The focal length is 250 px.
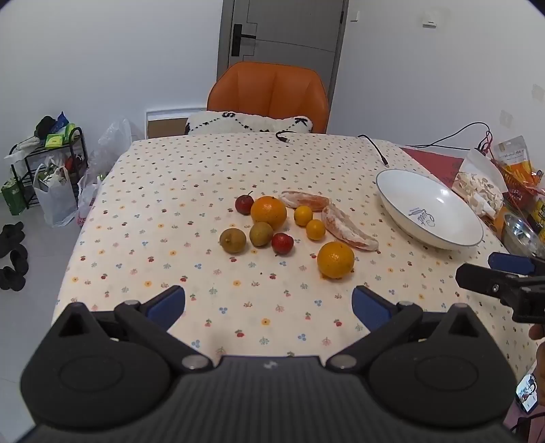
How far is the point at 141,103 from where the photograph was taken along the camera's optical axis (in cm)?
139.9

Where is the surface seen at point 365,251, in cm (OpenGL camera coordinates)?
(11.7, -2.9, -29.4)

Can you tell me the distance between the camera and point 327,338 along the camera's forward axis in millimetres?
202

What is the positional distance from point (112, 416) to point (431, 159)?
850 mm

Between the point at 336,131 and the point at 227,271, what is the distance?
1.79 meters

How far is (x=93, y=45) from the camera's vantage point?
1001 mm

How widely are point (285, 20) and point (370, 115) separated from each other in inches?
34.53

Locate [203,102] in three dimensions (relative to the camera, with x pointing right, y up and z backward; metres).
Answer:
(-0.452, 0.859, -1.543)

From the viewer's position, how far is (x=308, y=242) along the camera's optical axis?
0.972ft

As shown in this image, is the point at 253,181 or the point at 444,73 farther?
the point at 444,73

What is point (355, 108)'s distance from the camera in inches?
59.16

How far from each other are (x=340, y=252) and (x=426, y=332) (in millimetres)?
165

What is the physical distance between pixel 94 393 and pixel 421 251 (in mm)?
364

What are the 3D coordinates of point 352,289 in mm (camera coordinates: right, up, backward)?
(85, -64, -248)

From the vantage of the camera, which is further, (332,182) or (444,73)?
(444,73)

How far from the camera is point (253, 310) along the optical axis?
0.714ft

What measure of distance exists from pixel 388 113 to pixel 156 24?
5.019 ft

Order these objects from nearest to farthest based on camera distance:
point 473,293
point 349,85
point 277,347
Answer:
point 277,347 → point 473,293 → point 349,85

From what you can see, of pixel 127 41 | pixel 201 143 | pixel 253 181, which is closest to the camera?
pixel 253 181

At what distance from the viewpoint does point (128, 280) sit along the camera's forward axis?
0.729 feet

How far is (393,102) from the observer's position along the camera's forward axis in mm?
1171

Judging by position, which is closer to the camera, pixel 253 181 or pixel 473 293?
pixel 473 293

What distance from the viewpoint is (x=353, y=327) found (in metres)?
0.21
